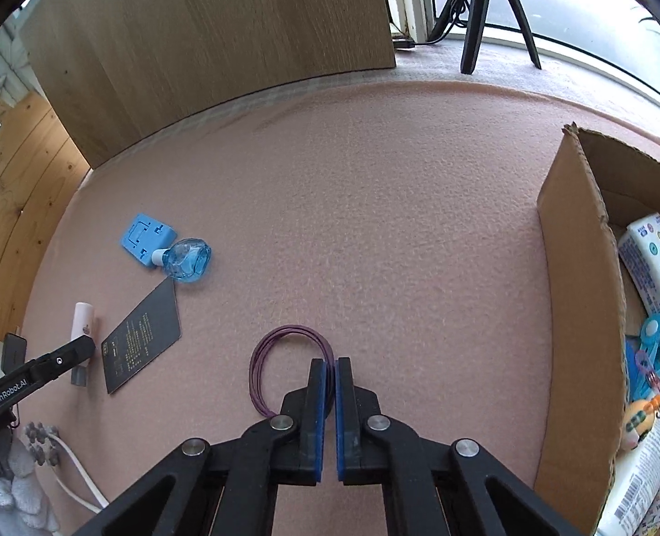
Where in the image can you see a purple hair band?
[268, 365]

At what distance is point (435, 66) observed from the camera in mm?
250

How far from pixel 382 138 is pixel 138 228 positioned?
0.23 metres

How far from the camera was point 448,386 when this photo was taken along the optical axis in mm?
115

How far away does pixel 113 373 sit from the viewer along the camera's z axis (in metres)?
0.16

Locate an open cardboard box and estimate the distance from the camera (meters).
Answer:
(572, 296), 0.091 meters

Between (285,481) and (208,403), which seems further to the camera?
(208,403)

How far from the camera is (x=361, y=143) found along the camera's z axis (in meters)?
0.20

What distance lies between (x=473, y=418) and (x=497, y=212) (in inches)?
4.60

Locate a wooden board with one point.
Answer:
[214, 44]

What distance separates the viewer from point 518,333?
0.12 meters

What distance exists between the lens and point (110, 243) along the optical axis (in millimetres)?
238

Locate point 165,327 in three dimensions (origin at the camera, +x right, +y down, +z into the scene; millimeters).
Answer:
(-112, 38, 167)

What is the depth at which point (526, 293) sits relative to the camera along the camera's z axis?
124 millimetres

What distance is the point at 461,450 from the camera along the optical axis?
57 mm

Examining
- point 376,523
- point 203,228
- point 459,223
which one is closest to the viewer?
point 376,523

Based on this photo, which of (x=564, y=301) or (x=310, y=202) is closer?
(x=564, y=301)

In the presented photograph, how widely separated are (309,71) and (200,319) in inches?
11.45

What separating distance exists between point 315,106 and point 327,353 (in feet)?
0.73

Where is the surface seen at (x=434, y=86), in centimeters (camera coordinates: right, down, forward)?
(9.7, -17.4, 21.6)
